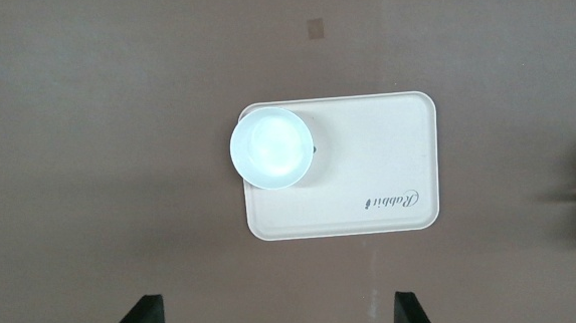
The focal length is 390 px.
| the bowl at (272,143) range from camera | 23 inches |
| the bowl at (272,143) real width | 5 inches |
